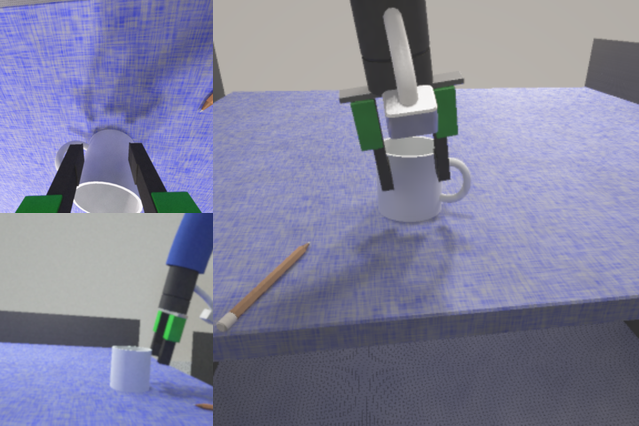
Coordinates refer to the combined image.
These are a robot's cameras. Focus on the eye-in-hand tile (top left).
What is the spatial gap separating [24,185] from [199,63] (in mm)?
458

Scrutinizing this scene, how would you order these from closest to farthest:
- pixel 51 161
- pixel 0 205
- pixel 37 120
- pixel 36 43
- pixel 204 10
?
1. pixel 204 10
2. pixel 36 43
3. pixel 37 120
4. pixel 51 161
5. pixel 0 205

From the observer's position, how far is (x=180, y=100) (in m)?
0.15

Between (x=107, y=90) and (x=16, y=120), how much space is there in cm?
17.5

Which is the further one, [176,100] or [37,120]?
[37,120]

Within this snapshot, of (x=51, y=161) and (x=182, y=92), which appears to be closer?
(x=182, y=92)

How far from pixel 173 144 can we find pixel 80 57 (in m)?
0.19

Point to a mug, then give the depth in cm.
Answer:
(105, 170), 12.1 cm

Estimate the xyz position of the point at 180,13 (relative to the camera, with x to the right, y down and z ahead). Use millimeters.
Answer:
(71, -89, 108)

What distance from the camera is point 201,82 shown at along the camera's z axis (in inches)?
5.24

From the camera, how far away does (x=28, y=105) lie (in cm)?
18.2

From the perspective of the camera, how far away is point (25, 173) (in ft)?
0.91

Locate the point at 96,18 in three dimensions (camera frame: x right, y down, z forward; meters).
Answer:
(-0.011, -0.093, 0.118)

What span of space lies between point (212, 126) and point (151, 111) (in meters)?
0.09

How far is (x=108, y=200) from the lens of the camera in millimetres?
163

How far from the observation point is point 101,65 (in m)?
0.14

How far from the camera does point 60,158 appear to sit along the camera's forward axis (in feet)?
0.47

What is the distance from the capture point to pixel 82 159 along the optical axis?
4.42 inches
